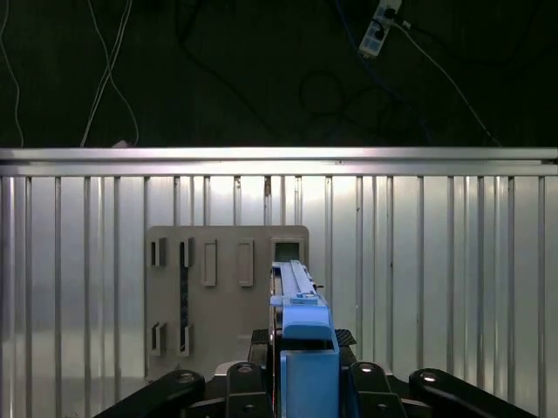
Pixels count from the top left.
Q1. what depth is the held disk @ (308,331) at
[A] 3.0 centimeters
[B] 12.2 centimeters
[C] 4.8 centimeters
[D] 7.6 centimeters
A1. [B] 12.2 centimeters

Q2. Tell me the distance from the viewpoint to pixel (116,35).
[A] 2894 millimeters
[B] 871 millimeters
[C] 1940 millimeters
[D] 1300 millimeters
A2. [D] 1300 millimeters

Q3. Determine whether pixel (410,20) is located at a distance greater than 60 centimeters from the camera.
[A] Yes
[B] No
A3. [A] Yes

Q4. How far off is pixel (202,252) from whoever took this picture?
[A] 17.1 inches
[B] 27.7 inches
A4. [A] 17.1 inches

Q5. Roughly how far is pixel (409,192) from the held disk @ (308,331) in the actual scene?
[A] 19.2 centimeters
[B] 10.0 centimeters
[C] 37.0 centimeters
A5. [C] 37.0 centimeters

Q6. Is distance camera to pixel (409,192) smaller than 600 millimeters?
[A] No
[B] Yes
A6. [B] Yes

